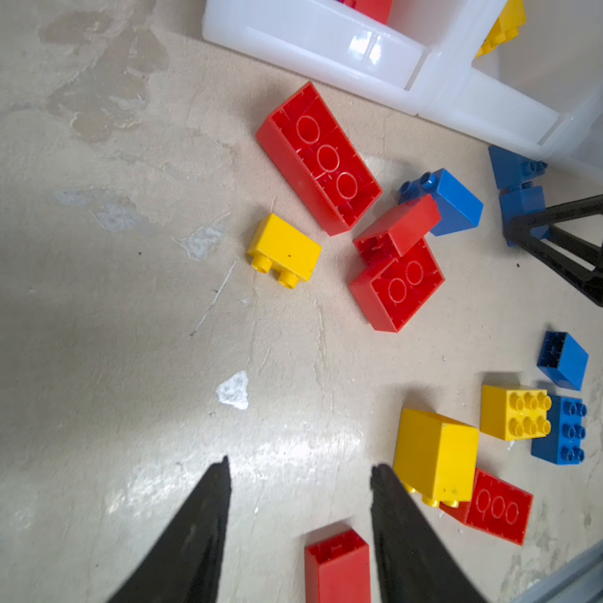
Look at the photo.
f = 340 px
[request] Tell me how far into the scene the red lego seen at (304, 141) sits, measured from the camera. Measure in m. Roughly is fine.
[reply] 0.16 m.
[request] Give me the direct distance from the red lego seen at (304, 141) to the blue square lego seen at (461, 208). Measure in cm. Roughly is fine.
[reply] 10 cm.
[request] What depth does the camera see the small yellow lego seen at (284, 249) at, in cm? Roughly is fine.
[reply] 17 cm.
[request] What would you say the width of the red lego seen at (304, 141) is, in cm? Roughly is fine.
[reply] 4 cm.
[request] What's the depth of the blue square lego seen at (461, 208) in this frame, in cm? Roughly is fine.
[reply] 20 cm.
